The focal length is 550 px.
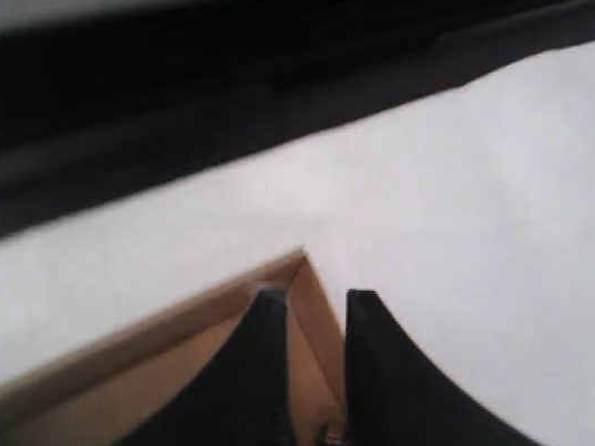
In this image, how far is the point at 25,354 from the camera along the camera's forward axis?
0.851 feet

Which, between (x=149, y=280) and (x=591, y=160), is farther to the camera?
(x=591, y=160)

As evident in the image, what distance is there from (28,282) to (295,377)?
5.37 inches

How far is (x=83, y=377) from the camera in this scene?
24.0 centimetres

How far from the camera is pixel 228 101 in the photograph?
12.56 inches

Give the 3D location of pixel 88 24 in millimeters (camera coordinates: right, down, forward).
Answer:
(-101, -96, 265)

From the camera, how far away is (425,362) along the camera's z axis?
0.088 metres

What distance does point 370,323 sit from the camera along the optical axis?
0.326 feet

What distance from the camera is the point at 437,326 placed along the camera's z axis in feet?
1.038

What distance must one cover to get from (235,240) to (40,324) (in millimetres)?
99

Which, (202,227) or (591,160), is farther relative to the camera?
(591,160)

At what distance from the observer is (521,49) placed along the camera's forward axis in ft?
1.343

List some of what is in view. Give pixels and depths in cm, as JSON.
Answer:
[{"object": "box", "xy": [304, 265], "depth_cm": 26.3}]

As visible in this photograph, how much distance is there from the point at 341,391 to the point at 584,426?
0.149 metres

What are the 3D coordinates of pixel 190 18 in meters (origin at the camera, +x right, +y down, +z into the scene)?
(-0.056, -0.108, 0.288)

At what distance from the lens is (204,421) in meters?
0.073

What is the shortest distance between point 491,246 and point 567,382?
0.285 ft

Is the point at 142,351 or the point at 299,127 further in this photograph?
the point at 299,127
